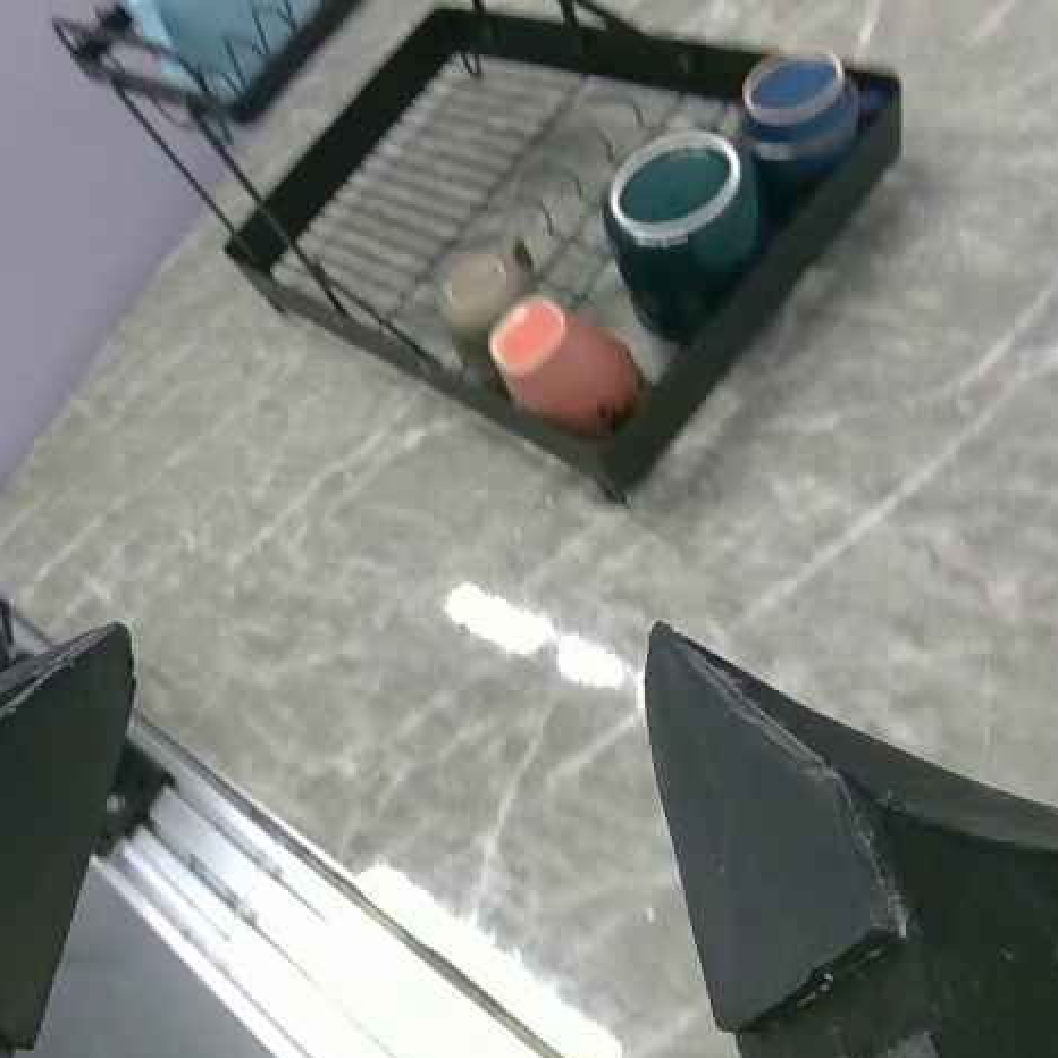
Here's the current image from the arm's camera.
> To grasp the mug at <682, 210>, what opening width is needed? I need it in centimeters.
9.0 cm
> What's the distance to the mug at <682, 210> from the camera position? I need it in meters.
0.470 m
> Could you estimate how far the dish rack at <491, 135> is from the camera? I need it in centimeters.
71.2 cm
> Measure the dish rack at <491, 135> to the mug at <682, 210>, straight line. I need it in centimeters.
29.6 cm
